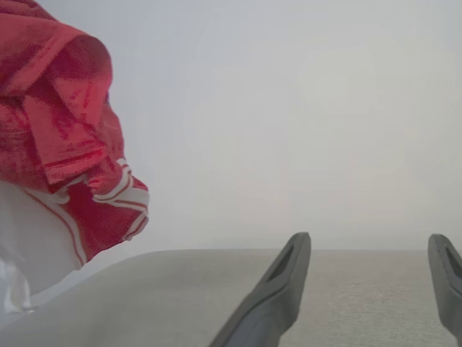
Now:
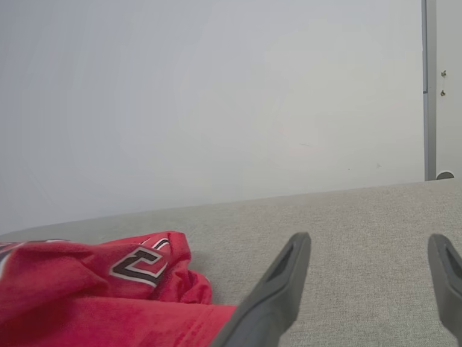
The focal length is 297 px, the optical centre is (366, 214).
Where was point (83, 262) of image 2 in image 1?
hidden
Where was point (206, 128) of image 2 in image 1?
[321, 179]
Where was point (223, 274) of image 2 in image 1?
[347, 339]
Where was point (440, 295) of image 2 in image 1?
on the gripper
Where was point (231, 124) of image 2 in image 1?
[343, 177]
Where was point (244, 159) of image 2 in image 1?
[350, 208]
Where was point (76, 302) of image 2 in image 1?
out of view
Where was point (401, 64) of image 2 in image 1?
out of view
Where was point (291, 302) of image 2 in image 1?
on the gripper
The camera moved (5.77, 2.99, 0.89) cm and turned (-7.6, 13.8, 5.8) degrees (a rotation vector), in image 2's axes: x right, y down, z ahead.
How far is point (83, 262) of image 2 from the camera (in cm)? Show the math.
In image 1: hidden, so can't triangulate
Depth ≈ 15.6 cm
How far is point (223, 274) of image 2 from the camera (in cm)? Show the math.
In image 1: (347, 339)
Lens distortion: small
With the camera's turn undone = (347, 339) rotated by (7.6, -13.8, -5.8) degrees = (286, 304)
Parallax in x = 286 − 223 = 63 px
Pixels from centre = 286 − 366 = -80 px
Depth = (focal length × move right − pixels from centre × move ahead) / parallax = (297 × 5.77 − (-80) × 0.89) / 63 = (1713.69 − (-71.2)) / 63 = 1784.89 / 63 = 28.3 cm
